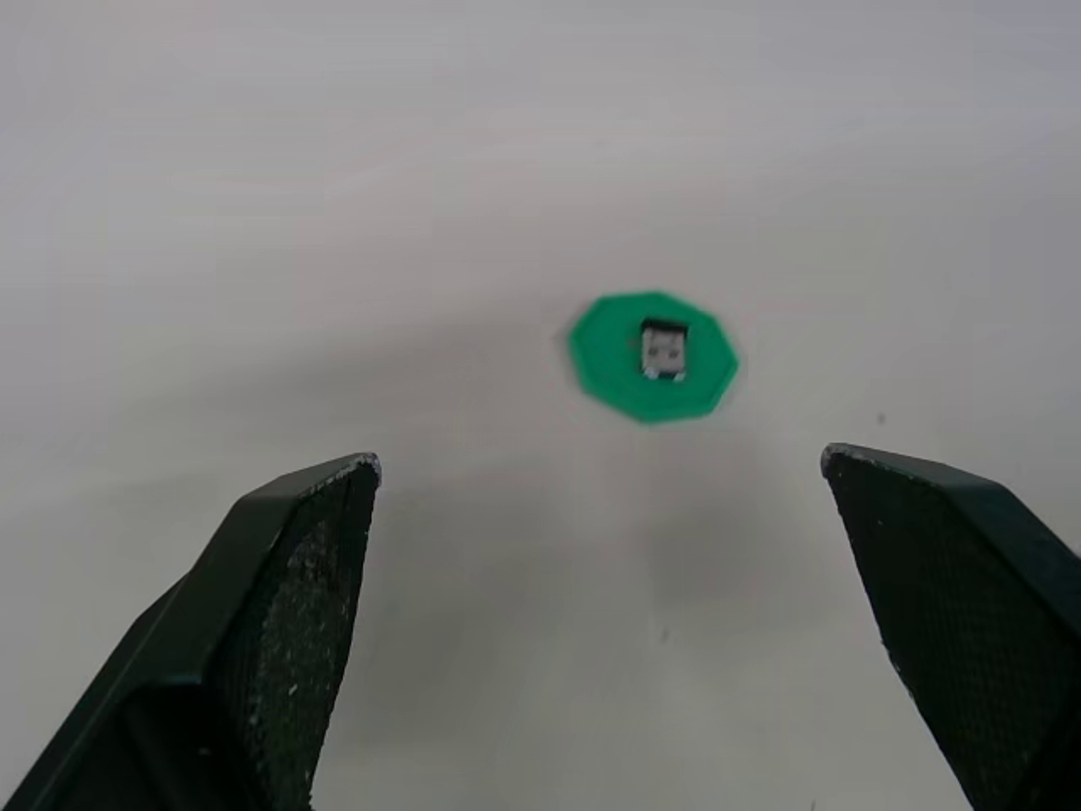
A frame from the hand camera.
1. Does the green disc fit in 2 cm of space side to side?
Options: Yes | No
No
